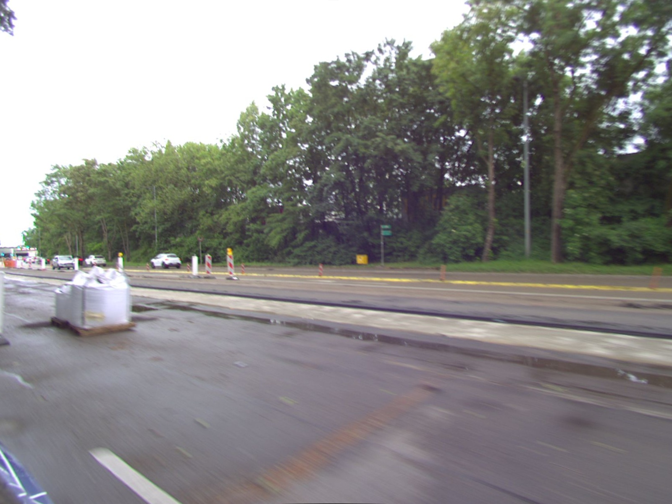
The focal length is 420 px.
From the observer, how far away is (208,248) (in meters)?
45.0

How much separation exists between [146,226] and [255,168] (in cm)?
1970

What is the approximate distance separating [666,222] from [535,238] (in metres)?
6.50

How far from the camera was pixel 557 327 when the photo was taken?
770 centimetres

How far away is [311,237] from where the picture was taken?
41.1 m

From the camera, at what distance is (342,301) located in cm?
1203

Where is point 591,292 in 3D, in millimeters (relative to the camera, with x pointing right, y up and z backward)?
(7752, -1188, -12693)

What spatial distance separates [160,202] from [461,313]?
47614 mm

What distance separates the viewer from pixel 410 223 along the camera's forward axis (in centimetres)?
3410

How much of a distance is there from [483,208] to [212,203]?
28.8 m

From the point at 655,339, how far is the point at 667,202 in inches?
684

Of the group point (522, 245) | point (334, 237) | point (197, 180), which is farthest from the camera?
point (197, 180)

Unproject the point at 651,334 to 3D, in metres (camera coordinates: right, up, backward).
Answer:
(5.17, -1.32, -6.87)

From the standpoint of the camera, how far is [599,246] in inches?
808

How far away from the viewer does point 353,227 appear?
30.6 m

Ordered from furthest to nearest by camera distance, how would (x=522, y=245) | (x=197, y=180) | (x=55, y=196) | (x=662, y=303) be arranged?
(x=55, y=196), (x=197, y=180), (x=522, y=245), (x=662, y=303)

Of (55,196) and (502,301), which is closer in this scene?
(502,301)

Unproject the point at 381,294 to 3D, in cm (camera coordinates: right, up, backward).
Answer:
(148, -134, -1371)

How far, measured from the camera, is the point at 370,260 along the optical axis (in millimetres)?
32313

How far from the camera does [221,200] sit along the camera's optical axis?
4873 centimetres

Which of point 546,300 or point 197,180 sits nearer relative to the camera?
point 546,300

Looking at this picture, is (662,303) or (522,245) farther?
(522,245)

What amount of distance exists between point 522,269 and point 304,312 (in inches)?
591
